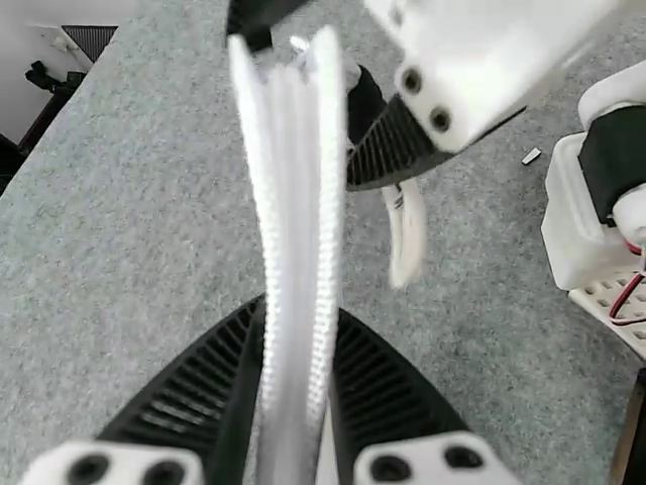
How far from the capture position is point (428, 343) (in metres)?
0.277

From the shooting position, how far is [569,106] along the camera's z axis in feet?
1.029

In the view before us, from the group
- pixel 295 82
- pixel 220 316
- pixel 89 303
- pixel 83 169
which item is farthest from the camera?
pixel 83 169

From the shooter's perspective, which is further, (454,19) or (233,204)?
(233,204)

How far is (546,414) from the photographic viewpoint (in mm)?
243

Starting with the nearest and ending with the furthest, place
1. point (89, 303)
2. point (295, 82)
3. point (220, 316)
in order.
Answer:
point (295, 82) → point (220, 316) → point (89, 303)

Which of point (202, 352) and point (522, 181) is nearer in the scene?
point (202, 352)

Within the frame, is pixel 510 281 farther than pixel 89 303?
No

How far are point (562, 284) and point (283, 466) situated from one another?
0.689 ft

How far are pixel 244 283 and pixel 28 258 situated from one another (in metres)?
0.225

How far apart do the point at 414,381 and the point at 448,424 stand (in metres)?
0.013

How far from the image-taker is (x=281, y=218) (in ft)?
0.333

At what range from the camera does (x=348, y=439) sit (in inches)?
3.30

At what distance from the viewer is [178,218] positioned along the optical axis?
1.254 ft

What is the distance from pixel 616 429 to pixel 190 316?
268 millimetres

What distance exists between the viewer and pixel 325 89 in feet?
0.338

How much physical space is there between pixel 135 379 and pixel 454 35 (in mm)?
319

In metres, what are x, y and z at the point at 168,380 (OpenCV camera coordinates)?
(-0.030, 0.030, 0.096)

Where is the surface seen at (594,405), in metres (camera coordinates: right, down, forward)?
(0.146, 0.087, 0.238)

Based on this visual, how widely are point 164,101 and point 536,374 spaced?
15.52 inches

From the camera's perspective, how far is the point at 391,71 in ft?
1.235

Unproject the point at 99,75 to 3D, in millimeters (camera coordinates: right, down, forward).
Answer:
(-234, -179, 508)

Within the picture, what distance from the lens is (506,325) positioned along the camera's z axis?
0.879ft
